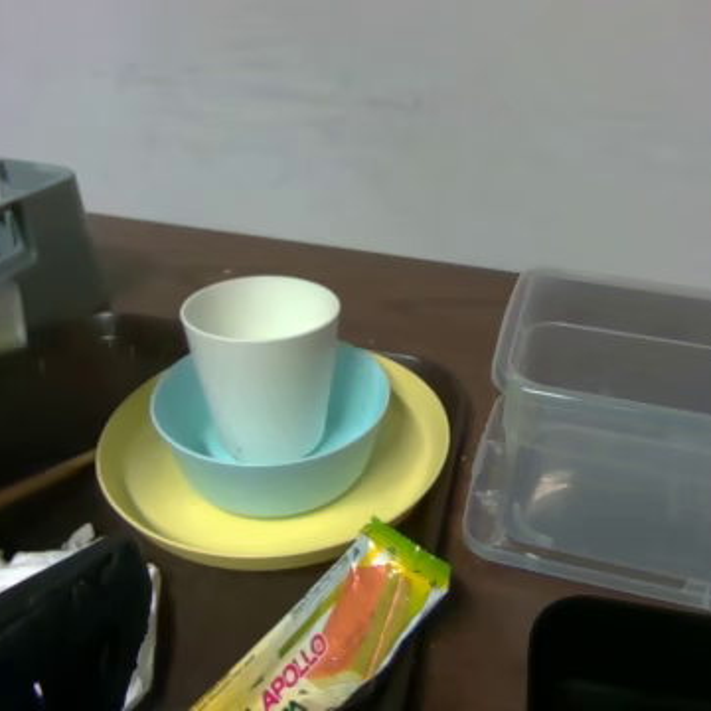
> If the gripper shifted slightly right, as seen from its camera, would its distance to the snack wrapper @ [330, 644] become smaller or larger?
larger
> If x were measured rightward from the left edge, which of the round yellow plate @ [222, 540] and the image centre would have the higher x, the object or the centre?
the centre
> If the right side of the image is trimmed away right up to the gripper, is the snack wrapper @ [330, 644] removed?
no
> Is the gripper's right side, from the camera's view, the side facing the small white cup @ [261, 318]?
no
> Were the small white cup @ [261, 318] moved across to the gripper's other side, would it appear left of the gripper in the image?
no
